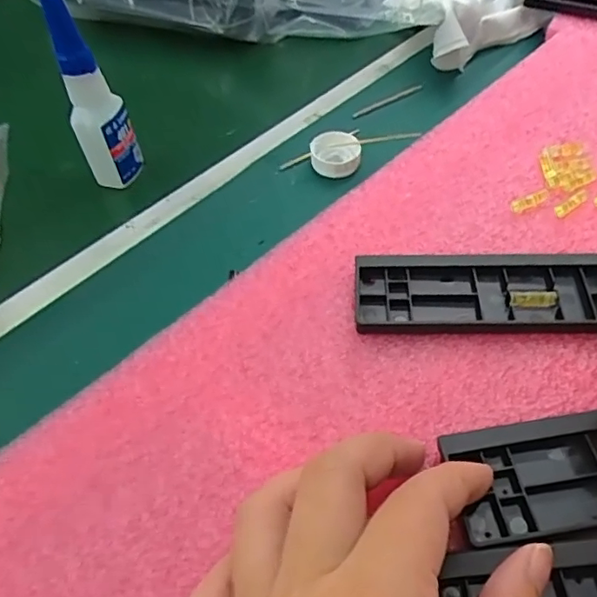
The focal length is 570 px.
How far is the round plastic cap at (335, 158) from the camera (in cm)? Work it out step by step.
Edges: (309, 155), (361, 155)
Physical size ≈ 3.2 cm
Size in the image = 361 - 309 = 52 px
Depth = focal length · physical size / size in the image = 570 · 3.2 / 52 = 35.1 cm
